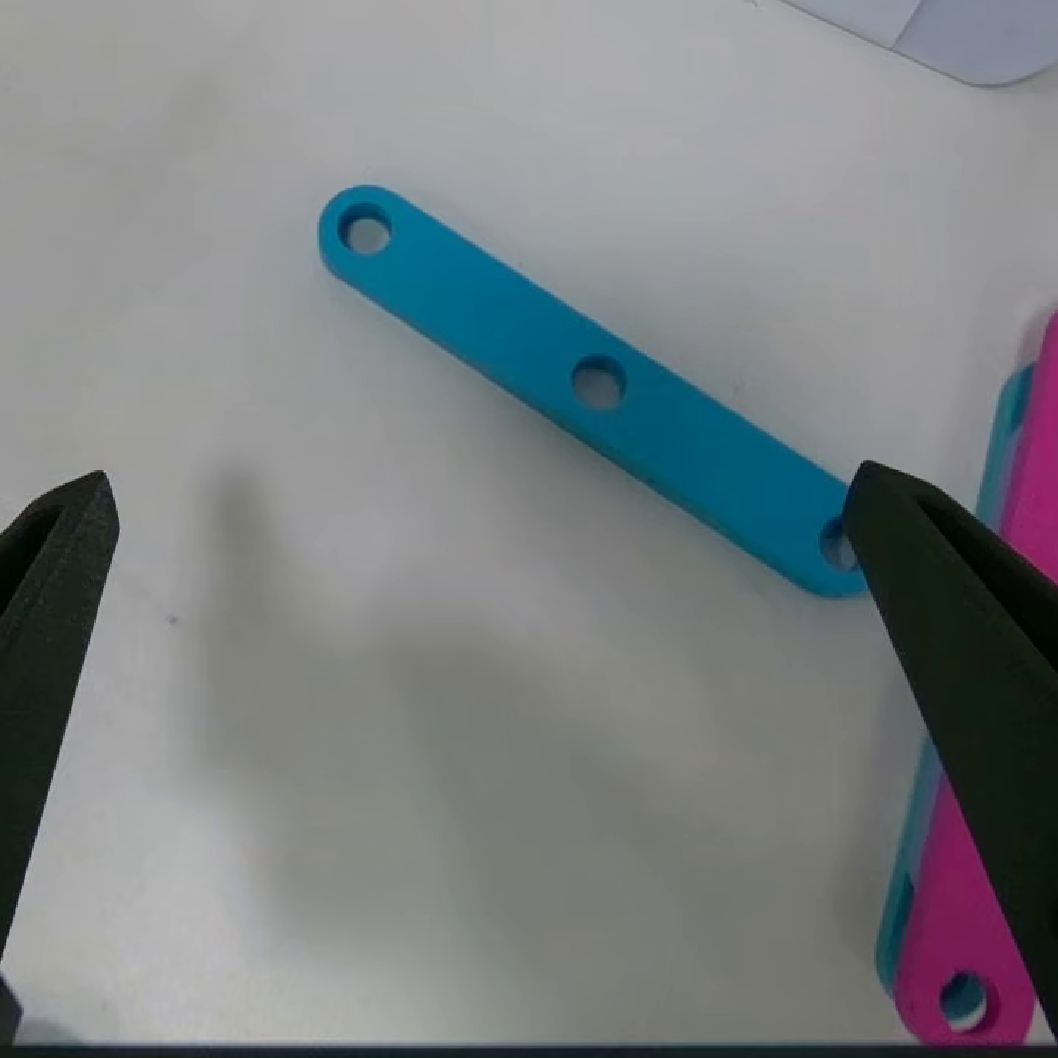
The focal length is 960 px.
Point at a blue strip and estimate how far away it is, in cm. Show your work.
Position in the image: (670, 435)
Edge pixels: (327, 207), (835, 543)
Size in the image = sqrt((835 - 327)^2 + (543 - 207)^2) = 609 px
True size ≈ 10.7 cm
Distance from the camera = focal length * true size / size in the image = 960 * 10.7 / 609 = 16.9 cm
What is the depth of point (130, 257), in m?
0.180
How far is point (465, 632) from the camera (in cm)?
16.7
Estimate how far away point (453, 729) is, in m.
0.164
